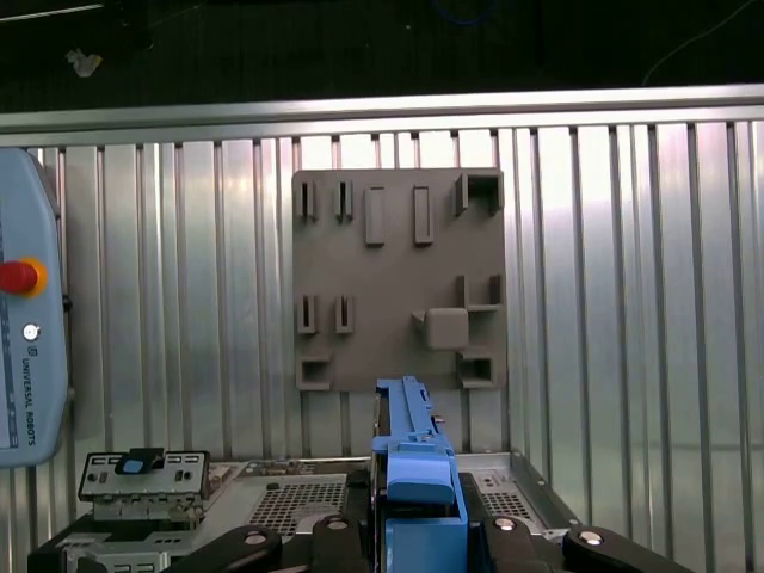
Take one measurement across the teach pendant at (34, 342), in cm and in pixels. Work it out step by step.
True size ≈ 28.5 cm
Edges: (34, 158), (34, 466)
Size in pixels = 466 − 158 = 308 px
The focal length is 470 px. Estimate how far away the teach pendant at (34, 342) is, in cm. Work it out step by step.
Distance = focal length × true size / size in pixels = 470 × 28.5 / 308 = 43.5 cm
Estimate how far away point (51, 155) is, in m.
0.470
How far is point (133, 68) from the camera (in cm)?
129.3
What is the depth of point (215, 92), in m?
1.295
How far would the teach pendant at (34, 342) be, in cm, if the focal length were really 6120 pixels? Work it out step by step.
Distance = focal length × true size / size in pixels = 6120 × 28.5 / 308 = 566.3 cm
